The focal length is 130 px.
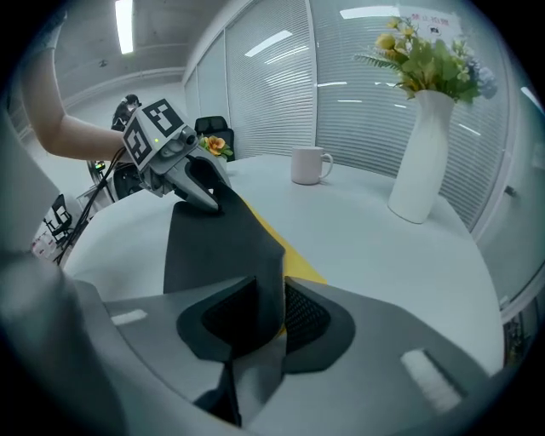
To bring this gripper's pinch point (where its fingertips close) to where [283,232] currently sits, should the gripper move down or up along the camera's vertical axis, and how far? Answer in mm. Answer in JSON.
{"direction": "up", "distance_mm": 28}

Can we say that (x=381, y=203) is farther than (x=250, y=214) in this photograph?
Yes

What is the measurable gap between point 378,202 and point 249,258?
29.8 centimetres

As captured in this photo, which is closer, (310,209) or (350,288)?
(350,288)

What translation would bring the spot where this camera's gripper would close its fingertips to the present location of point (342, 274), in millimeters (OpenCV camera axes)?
(80, 9, 10)

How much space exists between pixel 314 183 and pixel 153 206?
1.412ft

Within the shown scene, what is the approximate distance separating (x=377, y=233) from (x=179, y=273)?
0.271m

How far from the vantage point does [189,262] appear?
0.132 meters

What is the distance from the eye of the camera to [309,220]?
7.80 inches

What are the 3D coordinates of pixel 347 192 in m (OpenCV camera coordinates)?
(0.184, -0.053, 0.284)

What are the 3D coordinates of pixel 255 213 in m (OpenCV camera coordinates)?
(-0.028, -0.002, 0.221)

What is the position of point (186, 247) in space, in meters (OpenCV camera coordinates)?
(-0.109, 0.042, 0.144)

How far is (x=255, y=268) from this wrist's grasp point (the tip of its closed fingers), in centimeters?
2.3

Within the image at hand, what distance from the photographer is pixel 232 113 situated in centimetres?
118.4

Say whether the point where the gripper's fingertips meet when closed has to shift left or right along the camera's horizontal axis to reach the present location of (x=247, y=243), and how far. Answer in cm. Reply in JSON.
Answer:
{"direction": "left", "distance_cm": 2.2}

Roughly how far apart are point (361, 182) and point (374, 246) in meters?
0.288

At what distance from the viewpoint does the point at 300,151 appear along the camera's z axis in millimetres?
285

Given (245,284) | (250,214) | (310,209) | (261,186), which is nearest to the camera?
(245,284)

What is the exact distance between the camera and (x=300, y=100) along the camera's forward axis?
0.674 m

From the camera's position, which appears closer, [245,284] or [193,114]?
[245,284]

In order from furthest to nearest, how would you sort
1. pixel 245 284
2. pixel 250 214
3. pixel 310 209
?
pixel 310 209, pixel 250 214, pixel 245 284

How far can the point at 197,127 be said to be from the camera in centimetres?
102.0

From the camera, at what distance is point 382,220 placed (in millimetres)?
186

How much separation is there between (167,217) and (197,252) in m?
0.152

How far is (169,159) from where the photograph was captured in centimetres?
14.9

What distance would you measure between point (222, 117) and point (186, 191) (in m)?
1.387

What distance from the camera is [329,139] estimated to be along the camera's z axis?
2.249 feet
